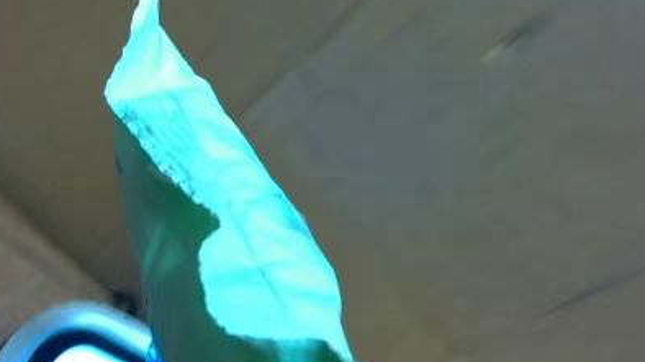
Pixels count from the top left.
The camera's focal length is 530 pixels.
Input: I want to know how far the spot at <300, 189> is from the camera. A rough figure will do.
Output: 23 cm.
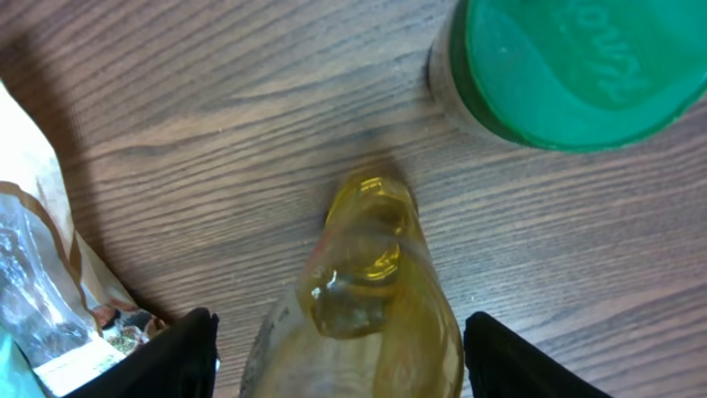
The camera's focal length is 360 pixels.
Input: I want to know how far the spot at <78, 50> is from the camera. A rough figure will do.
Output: 19 cm.
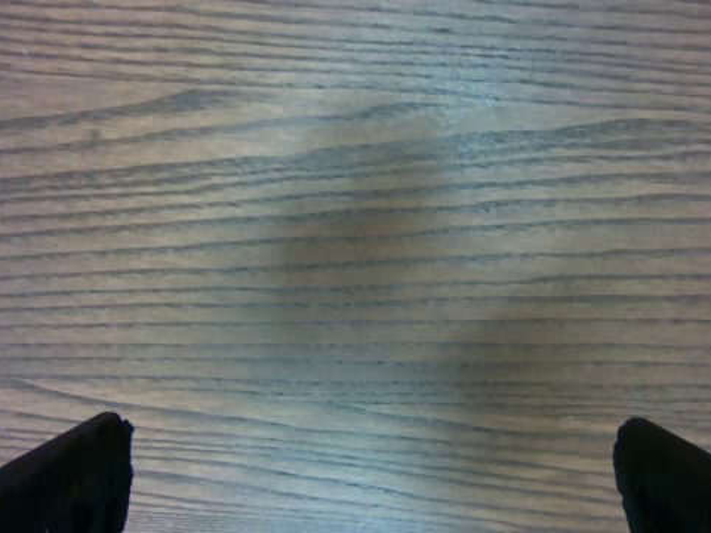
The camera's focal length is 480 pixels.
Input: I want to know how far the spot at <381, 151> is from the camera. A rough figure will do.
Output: 18 cm.
